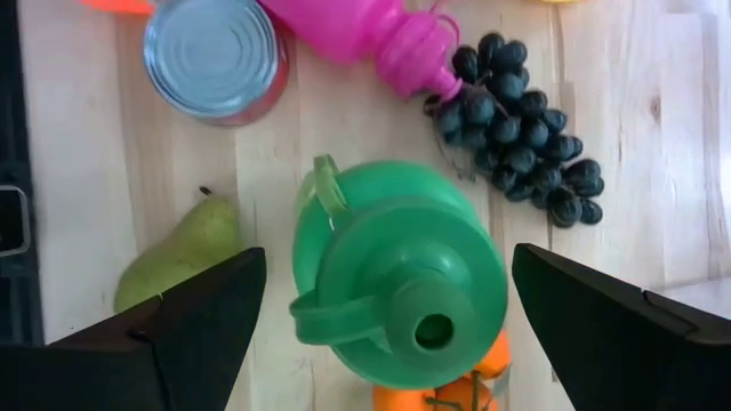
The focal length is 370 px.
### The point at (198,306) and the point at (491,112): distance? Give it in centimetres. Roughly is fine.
21 cm

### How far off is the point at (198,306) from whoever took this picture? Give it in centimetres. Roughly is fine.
7 cm

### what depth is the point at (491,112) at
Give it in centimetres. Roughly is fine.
23 cm

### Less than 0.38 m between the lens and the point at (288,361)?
Yes

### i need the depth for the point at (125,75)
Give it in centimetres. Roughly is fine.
26 cm

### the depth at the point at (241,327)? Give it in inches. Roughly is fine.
4 in

